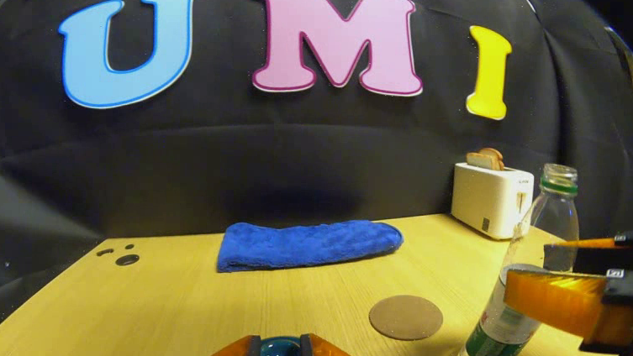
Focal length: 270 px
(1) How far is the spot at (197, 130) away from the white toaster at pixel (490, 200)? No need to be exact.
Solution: ~64cm
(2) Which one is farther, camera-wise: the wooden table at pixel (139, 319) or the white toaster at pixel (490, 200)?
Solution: The white toaster
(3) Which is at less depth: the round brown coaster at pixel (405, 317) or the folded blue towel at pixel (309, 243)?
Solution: The round brown coaster
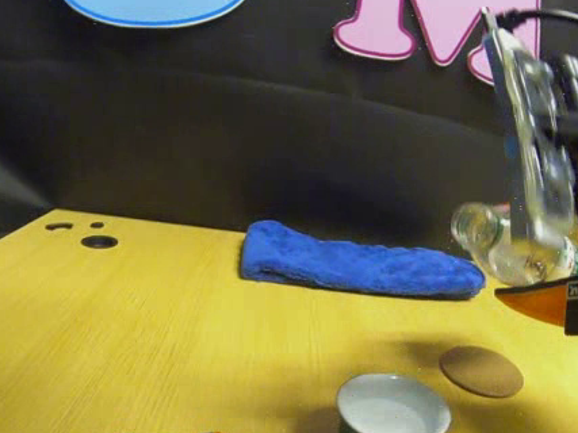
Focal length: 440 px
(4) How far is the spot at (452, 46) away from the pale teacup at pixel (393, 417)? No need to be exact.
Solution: ~59cm
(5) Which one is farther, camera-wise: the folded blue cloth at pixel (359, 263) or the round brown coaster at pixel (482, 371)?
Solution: The folded blue cloth
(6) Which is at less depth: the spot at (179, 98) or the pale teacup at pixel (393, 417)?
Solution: The pale teacup at pixel (393, 417)
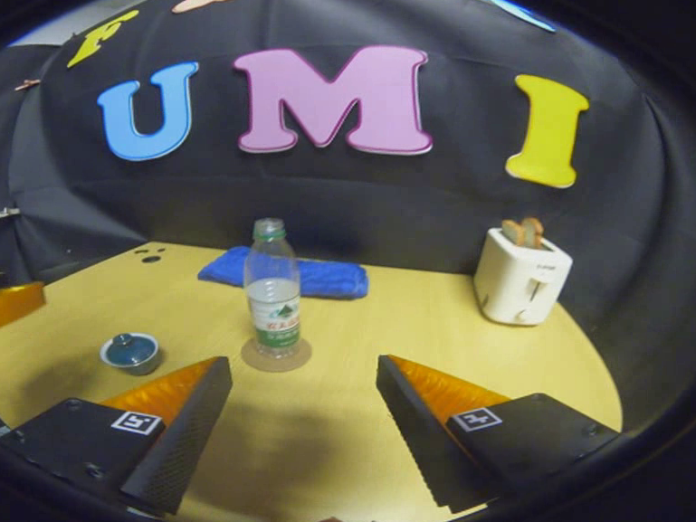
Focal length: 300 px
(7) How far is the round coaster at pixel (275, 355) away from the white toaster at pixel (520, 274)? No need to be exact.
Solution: ~45cm
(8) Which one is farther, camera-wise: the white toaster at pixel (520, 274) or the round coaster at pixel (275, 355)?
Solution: The white toaster
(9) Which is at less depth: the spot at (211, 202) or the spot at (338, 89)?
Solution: The spot at (338, 89)
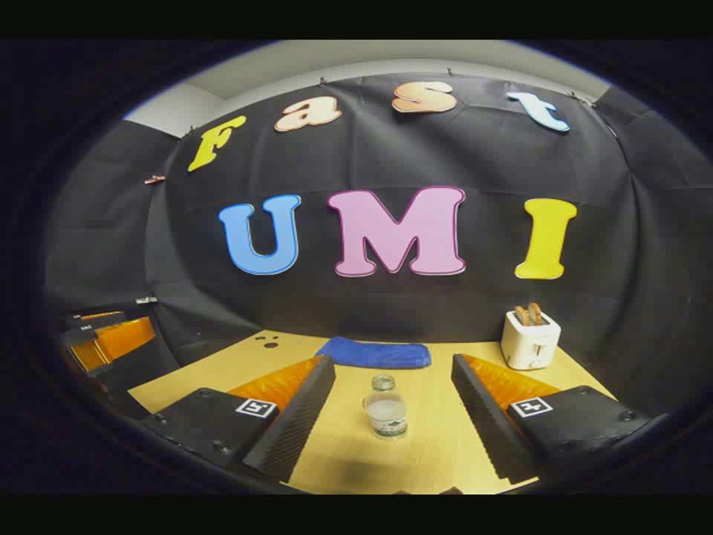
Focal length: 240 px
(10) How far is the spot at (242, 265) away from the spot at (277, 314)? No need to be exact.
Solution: ~25cm
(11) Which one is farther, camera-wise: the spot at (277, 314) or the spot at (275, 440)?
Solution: The spot at (277, 314)
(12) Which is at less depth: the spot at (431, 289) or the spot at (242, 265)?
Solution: The spot at (431, 289)
